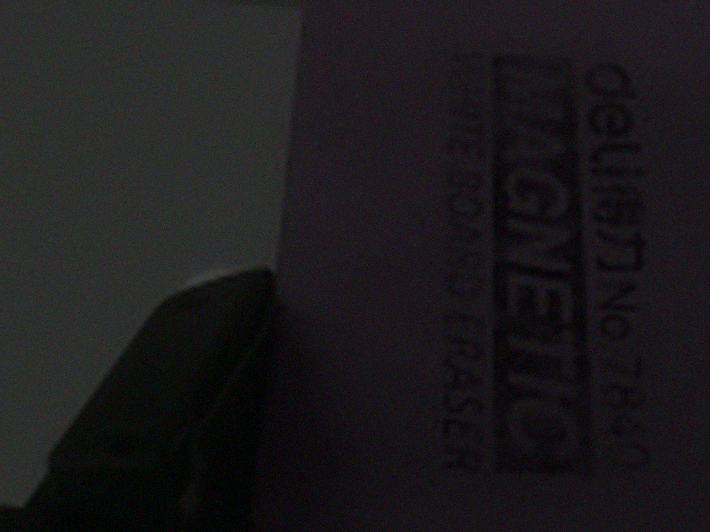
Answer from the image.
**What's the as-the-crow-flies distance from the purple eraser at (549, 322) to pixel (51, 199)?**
About 107 mm.

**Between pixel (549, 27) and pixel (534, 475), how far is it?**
About 50 mm apart.

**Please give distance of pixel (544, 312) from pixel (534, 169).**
Around 15 mm.

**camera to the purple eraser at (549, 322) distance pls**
About 93 mm.

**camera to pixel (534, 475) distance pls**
The camera is 87 mm from pixel (534, 475).

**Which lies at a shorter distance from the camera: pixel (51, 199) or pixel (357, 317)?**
Closer: pixel (357, 317)

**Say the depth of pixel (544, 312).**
93 mm.

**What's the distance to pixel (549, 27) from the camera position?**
Looks like 113 mm.

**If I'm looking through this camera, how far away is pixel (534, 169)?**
Roughly 100 mm from the viewpoint.

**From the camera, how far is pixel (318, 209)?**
Estimated at 101 mm.

